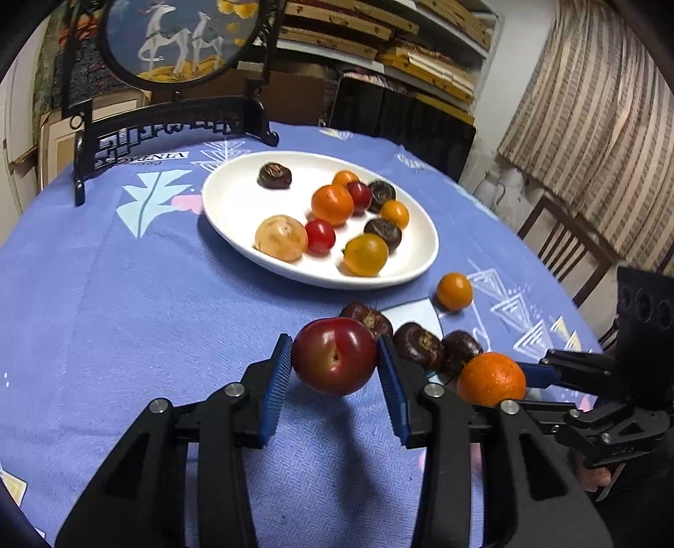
[request] Is the white plate at 236,202 nearer the camera than the glossy dark-red plum at 335,355, or is it the reverse?
[reply] the glossy dark-red plum
[request] Measure how far the white plate at 236,202 and the glossy dark-red plum at 335,355 are from each other. A rough figure will do. Say it as you would aloud.
[reply] two hundred sixteen millimetres
[request] how far apart the surface at 294,311 and the surface at 386,57
A rough figure will do. Say it as you would aloud.
[reply] one thousand four hundred forty millimetres
[request] please estimate depth for the surface at 504,408
A rough figure will do. Say it as you would aloud.
[reply] sixty-two millimetres
[request] how far apart the surface at 275,326 and the surface at 504,408
A rough figure will do. Say it as you would aloud.
[reply] one hundred forty-nine millimetres
[request] Give me the range from the camera to the surface at 331,66. A rough figure will do. Say it as you would aloud.
[reply] one thousand seven millimetres
[request] How far is the surface at 331,66 located from the surface at 488,312? A rough figure will do. Say it as you would aloud.
[reply] one thousand three hundred sixty-four millimetres
[request] camera to the surface at 488,312 longer than camera to the surface at 294,311? Answer yes or no.
[reply] yes
